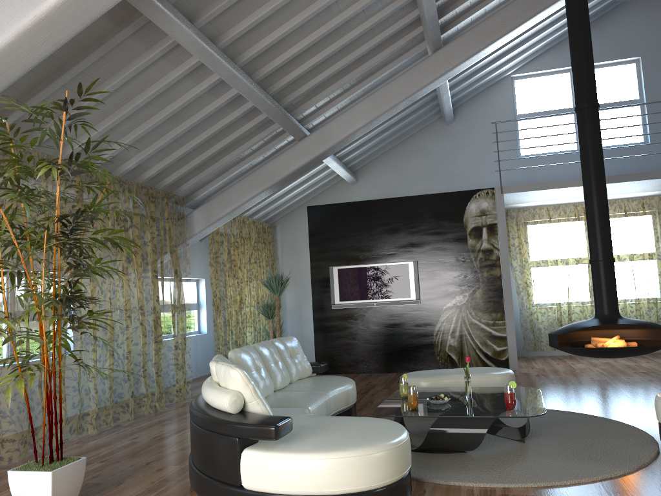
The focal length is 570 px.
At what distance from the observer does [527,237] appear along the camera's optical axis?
1471cm

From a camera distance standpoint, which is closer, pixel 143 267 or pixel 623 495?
pixel 623 495

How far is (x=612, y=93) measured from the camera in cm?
963

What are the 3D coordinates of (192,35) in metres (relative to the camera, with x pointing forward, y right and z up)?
(4.46, -1.08, 1.66)

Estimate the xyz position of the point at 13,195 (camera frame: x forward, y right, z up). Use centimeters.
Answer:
(291, -161, 27)

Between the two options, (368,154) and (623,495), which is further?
(368,154)

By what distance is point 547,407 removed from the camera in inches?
214

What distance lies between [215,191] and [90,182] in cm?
474

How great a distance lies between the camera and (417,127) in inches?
402

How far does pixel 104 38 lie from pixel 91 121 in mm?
1086

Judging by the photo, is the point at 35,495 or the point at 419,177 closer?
the point at 35,495

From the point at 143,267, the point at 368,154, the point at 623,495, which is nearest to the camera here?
the point at 623,495

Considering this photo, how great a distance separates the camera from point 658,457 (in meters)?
3.70

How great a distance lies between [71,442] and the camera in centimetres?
509

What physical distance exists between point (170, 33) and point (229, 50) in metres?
1.07

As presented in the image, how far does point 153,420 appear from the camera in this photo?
5.87 m

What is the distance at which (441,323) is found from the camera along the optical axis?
831cm

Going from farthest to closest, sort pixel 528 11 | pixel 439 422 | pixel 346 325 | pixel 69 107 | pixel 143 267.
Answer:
1. pixel 143 267
2. pixel 346 325
3. pixel 528 11
4. pixel 69 107
5. pixel 439 422

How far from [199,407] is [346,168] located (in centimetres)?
667

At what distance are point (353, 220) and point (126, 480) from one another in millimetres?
5563

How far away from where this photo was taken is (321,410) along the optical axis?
174 inches

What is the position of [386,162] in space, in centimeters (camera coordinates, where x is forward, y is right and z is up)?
(1040, 103, 155)

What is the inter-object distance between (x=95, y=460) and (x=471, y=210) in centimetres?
591
